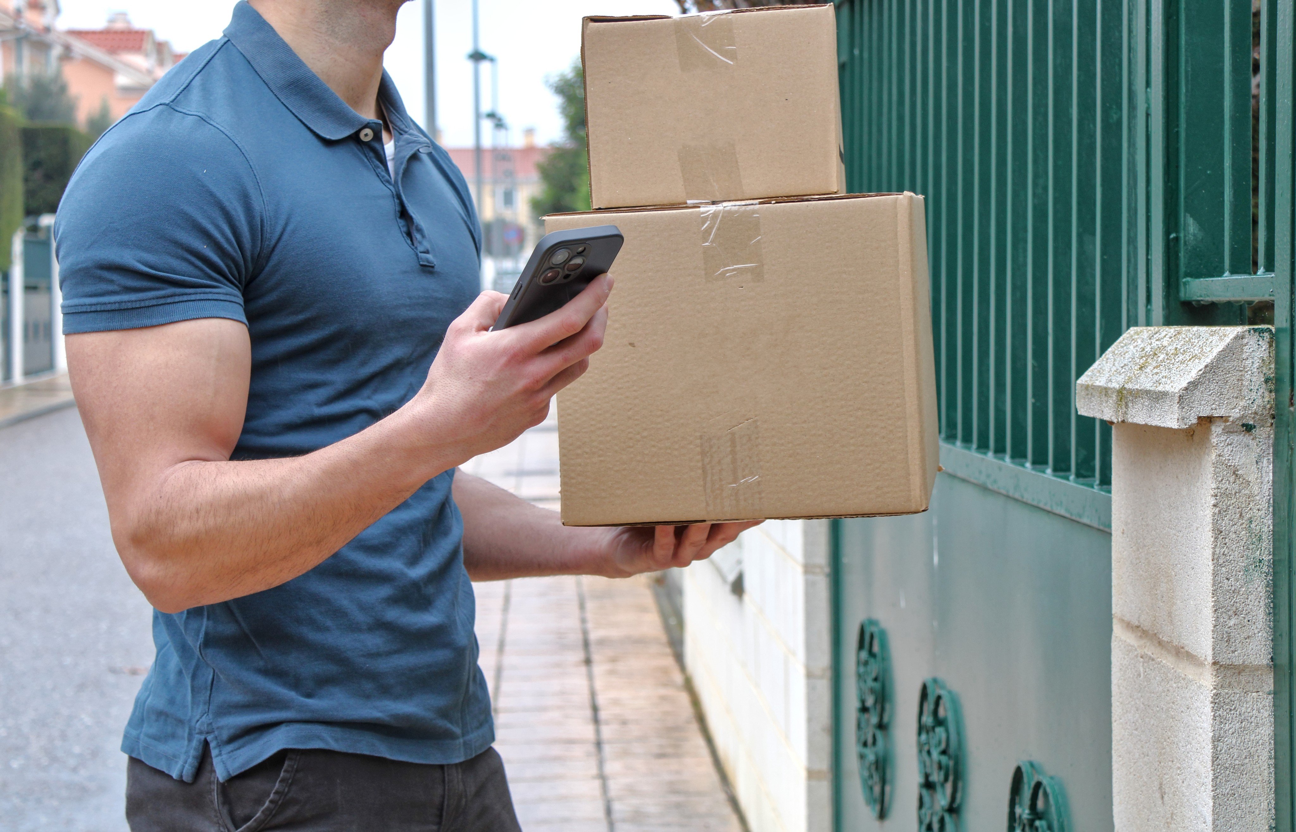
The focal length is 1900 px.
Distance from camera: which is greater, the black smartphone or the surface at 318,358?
The surface at 318,358
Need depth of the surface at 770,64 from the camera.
1.50 metres
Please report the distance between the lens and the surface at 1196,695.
1.35 metres
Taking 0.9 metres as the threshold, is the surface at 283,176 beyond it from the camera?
Yes
